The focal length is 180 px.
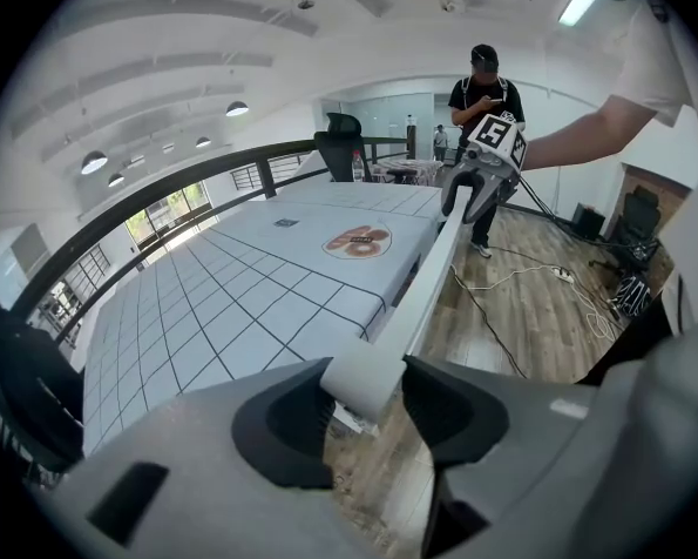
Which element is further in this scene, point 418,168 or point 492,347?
point 418,168

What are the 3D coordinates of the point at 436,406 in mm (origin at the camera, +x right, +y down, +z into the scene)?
(39, 59, 66)

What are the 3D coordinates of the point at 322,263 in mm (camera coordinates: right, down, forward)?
(-48, -28, 314)

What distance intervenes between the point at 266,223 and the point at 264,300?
1.194 ft

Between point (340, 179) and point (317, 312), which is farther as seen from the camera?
point (340, 179)

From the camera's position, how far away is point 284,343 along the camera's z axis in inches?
7.83

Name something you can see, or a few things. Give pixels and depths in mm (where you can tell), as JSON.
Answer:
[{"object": "table", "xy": [219, 317], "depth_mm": 242}, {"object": "back rail", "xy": [420, 287]}]

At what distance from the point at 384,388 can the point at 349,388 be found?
1.8cm

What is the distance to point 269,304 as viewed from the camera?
0.251 m

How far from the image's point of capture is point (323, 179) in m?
1.072

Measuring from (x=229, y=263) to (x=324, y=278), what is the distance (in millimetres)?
250

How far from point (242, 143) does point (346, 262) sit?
5739 mm

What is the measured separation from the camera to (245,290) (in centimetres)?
28.3

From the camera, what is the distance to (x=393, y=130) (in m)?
3.337

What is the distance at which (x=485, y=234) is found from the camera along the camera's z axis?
1386mm

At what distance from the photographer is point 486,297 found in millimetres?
1094

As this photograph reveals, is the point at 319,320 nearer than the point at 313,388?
No

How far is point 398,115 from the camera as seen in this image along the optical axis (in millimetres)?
3077
